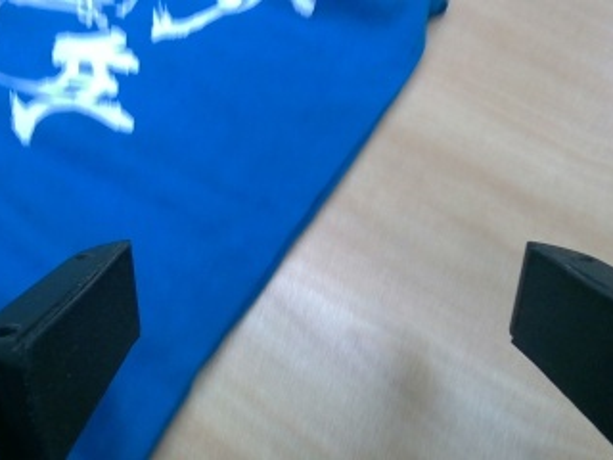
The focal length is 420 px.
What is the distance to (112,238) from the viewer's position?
141 mm

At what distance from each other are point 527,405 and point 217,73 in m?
0.165

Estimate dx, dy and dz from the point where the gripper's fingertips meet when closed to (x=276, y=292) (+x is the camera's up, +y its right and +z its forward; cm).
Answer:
(-1.4, -1.3, 2.5)

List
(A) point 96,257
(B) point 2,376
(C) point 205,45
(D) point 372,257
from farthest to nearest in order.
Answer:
(C) point 205,45 > (D) point 372,257 > (A) point 96,257 > (B) point 2,376

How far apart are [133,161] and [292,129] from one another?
0.204 ft

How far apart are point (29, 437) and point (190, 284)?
8.0cm

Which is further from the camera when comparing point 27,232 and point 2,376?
point 27,232

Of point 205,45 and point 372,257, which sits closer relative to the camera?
point 372,257

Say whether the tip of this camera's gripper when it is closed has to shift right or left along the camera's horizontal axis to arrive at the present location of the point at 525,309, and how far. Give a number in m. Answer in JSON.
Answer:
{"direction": "right", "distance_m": 0.043}

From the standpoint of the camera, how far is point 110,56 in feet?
0.571

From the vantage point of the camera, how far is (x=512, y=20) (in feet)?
0.659

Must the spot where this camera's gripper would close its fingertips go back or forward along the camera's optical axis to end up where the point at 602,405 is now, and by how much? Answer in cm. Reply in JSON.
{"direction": "back", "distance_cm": 4.0}

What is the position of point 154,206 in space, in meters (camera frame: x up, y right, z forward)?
(0.009, -0.055, 0.147)

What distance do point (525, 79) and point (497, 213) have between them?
0.235 ft

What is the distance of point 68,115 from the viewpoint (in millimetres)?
161

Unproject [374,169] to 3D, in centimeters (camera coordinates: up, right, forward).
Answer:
(2.3, 2.6, 16.0)

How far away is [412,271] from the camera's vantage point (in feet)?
0.472

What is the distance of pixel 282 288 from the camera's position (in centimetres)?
13.8

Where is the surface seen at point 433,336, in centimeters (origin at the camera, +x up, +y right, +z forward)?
(-3.4, 4.1, 13.5)

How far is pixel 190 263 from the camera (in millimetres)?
140

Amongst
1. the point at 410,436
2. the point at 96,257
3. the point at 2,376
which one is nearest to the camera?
the point at 2,376

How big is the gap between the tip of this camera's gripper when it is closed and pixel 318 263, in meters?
0.030

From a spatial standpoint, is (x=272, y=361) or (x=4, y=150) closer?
(x=272, y=361)

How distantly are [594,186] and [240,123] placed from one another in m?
0.139

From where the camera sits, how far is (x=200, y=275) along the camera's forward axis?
0.453 ft

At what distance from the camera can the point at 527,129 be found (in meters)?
0.174

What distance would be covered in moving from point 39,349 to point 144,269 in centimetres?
8.1
